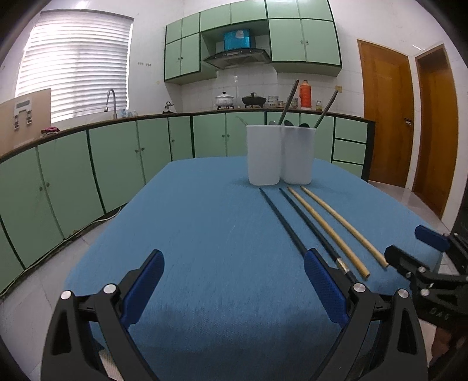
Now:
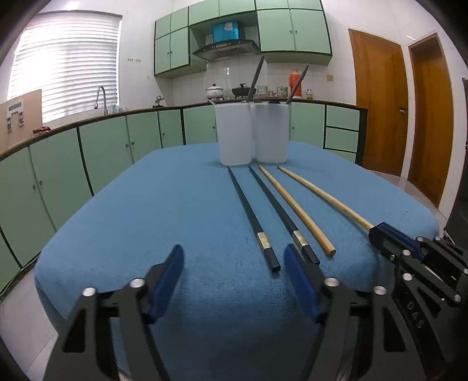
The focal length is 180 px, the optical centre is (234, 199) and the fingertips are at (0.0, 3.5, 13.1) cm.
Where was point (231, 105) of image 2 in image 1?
[265, 126]
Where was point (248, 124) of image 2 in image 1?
[278, 147]
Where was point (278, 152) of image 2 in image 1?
[303, 174]
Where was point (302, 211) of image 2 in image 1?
[339, 239]
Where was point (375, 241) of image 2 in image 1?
[392, 260]
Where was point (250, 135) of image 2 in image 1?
[279, 157]
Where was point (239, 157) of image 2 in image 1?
[268, 177]
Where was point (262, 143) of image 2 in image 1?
[290, 164]
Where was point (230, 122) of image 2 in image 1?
[261, 143]
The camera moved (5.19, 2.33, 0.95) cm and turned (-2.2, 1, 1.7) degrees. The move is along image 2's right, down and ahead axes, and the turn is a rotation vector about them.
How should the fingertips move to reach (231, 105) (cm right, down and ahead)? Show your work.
Same point in image 1: (265, 126)
Lens distortion: too large to triangulate
Estimated depth ≈ 29.7 cm
Right of the camera ≈ -0.5 cm
Down from the camera ≈ -17.3 cm
From the fingertips = (right, down, depth) − fingertips = (-0.5, -17.3, 29.7) − (0.0, 3.5, 13.1) = (-0.5, -20.8, 16.6) cm
Would the fingertips close on that exact spot? no
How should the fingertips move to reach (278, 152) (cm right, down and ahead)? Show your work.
Same point in image 1: (303, 174)
Lens distortion: too large to triangulate
Estimated depth ≈ 34.8 cm
Right of the camera ≈ 8.8 cm
Down from the camera ≈ -9.5 cm
From the fingertips = (right, down, depth) − fingertips = (8.8, -9.5, 34.8) − (0.0, 3.5, 13.1) = (8.8, -13.0, 21.7) cm
Would the fingertips close on that exact spot? no
